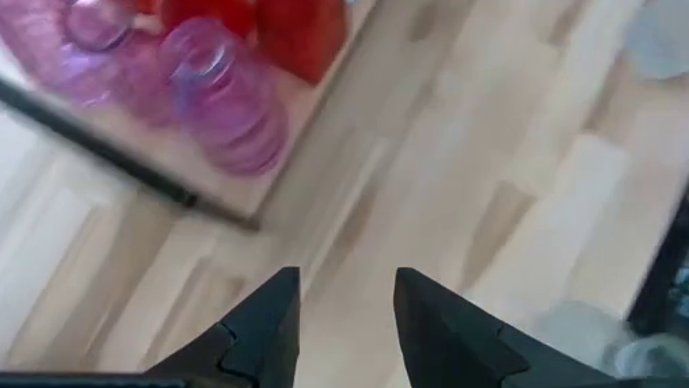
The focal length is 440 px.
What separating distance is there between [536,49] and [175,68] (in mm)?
312

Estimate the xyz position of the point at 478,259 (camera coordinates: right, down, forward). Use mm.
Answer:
(106, 53, 357)

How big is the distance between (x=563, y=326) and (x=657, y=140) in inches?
6.81

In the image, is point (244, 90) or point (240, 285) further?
point (240, 285)

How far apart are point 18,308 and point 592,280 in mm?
463

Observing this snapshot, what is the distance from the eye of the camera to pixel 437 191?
1.197ft

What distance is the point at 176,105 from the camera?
0.709 ft

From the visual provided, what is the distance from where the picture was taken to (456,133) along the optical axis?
37.3 centimetres

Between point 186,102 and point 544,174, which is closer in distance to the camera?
point 186,102

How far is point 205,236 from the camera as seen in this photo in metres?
0.350

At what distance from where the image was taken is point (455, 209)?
1.191 feet

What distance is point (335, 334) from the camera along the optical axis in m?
0.343

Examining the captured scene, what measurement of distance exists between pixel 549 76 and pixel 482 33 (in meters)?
0.068

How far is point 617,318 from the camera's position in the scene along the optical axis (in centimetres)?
35.4

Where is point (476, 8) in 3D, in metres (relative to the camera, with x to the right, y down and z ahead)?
(0.113, -0.159, 0.392)

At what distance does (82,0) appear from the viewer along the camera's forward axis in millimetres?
212

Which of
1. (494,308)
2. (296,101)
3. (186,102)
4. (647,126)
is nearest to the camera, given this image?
(186,102)

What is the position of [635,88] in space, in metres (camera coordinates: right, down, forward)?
(0.242, -0.088, 0.386)

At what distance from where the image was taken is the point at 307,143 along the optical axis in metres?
0.367

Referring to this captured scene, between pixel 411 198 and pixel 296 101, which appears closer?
pixel 296 101

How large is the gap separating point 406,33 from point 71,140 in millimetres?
290

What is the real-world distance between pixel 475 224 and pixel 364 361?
0.461ft

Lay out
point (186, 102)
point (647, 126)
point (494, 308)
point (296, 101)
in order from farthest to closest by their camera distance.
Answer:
point (647, 126) → point (494, 308) → point (296, 101) → point (186, 102)
